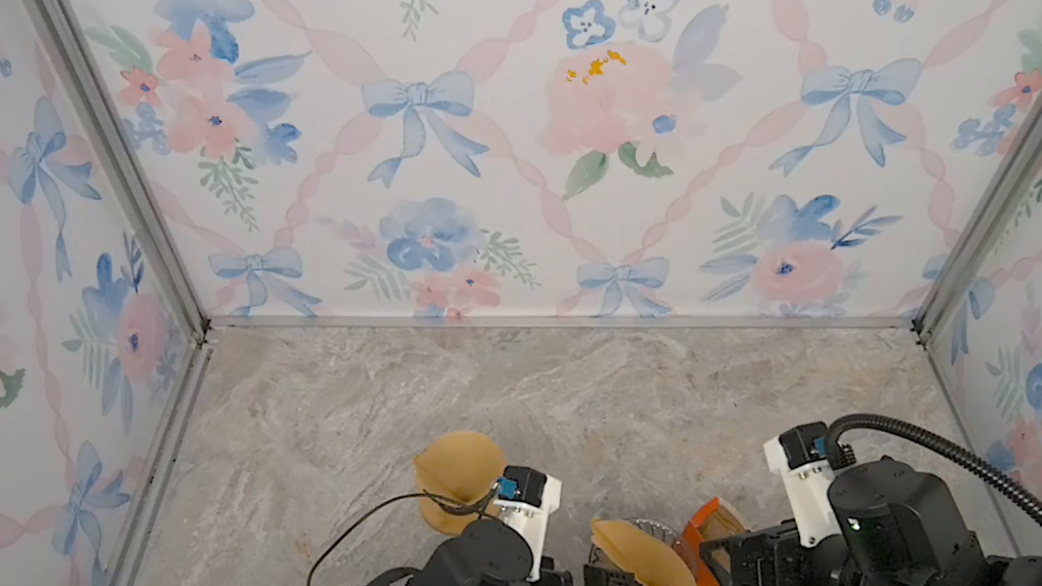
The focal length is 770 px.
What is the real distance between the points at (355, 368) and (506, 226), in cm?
31.9
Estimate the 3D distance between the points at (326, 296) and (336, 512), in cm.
40.3
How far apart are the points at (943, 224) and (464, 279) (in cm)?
73.0
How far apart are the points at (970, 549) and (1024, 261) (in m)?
0.77
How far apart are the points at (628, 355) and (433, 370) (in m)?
0.31
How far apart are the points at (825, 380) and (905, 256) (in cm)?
23.2
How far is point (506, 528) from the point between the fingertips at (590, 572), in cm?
18.8
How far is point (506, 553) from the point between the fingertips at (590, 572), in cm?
20.2
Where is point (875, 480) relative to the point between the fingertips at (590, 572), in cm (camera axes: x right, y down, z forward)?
17.0, -10.9, -21.6
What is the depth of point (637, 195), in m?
1.11
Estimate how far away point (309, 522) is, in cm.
101.2
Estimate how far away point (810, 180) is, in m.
1.09
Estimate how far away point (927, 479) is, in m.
0.49
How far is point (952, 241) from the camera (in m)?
1.17
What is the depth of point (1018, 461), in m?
1.07
